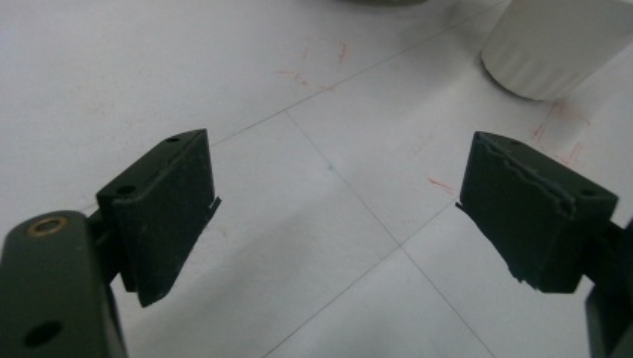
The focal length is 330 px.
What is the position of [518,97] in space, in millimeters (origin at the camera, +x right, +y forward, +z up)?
(129, 205, 52)

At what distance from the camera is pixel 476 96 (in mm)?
202

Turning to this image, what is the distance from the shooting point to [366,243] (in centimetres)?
14.7

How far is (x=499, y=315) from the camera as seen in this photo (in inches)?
5.46

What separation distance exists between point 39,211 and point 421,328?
0.166 metres

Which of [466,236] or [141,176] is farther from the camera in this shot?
[466,236]

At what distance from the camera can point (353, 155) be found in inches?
6.64

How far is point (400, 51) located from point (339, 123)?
7.7 cm

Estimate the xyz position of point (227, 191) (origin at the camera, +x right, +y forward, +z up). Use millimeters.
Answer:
(-41, 150, -6)

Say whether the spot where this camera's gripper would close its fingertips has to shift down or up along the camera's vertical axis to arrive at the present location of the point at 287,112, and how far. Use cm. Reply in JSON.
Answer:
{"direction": "up", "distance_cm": 3.2}

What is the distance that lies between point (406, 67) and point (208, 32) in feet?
0.413

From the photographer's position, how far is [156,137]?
6.23 inches

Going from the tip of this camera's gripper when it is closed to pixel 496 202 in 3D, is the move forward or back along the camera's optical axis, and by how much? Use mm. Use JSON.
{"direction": "back", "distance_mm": 23}

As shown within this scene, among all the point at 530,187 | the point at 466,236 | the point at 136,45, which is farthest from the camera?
the point at 136,45

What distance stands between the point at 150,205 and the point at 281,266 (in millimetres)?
78

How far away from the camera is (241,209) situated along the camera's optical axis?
147 millimetres

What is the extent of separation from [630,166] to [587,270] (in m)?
0.178

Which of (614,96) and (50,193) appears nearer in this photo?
(50,193)

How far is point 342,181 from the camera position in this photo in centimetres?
16.1

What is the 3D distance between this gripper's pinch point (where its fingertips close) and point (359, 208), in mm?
53

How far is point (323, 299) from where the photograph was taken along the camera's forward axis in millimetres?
133

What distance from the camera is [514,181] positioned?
3.02 inches

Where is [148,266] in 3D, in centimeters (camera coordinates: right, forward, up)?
(-3.7, 7.0, -1.9)

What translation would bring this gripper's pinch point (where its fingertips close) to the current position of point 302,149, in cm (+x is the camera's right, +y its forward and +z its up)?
(-1.2, 5.9, 1.0)

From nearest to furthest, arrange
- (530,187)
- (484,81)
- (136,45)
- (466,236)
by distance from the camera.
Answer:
(530,187)
(466,236)
(136,45)
(484,81)

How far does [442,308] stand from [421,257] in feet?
0.074
